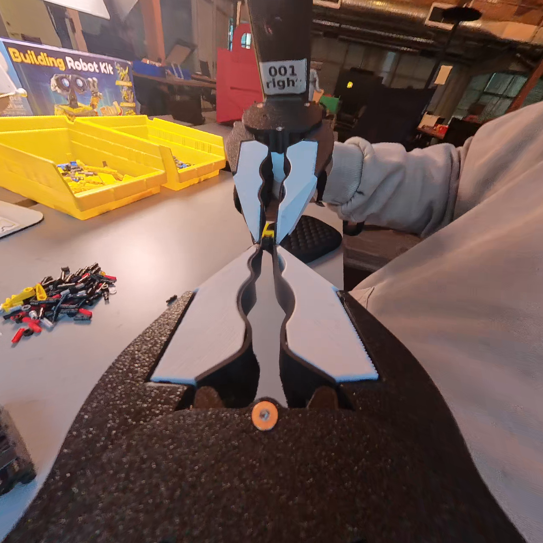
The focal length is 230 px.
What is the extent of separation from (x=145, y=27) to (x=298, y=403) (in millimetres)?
5007

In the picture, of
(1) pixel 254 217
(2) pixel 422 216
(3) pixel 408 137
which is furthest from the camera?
(3) pixel 408 137

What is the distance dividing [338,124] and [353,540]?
583.2cm

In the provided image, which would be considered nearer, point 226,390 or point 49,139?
point 226,390

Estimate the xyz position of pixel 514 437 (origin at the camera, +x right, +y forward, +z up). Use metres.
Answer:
(0.144, 0.135, -0.098)

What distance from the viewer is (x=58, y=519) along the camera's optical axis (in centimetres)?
3.9

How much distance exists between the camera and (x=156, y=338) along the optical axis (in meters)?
0.075

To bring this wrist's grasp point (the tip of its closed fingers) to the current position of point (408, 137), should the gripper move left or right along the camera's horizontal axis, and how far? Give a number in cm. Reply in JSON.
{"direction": "right", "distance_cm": 61.1}

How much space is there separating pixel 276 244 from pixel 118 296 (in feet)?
0.826

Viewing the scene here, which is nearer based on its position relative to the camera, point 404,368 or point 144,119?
point 404,368

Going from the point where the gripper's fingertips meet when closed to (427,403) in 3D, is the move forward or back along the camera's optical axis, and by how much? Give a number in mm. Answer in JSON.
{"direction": "back", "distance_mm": 94}

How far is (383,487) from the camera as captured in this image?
0.137ft

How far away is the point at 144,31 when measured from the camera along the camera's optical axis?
10.631 ft

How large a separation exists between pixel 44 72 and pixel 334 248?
0.727 m

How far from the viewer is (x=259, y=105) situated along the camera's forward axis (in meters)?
0.216

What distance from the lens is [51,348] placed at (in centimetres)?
23.3

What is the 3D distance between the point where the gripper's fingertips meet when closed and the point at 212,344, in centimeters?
9.0

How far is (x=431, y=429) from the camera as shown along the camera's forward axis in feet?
0.176

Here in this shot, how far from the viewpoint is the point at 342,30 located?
4943 millimetres

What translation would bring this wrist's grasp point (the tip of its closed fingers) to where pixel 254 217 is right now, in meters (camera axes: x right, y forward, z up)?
(-0.012, 0.009, 0.024)

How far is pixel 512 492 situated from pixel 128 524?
198mm

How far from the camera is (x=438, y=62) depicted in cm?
328.7

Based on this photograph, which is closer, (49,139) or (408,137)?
(49,139)

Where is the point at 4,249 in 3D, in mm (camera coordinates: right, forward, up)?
(-381, 325, 31)

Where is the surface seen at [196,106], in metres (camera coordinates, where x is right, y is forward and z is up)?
(-0.341, 1.043, 0.754)

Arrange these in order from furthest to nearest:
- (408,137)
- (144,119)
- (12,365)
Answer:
(408,137)
(144,119)
(12,365)

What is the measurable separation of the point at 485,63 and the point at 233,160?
7689mm
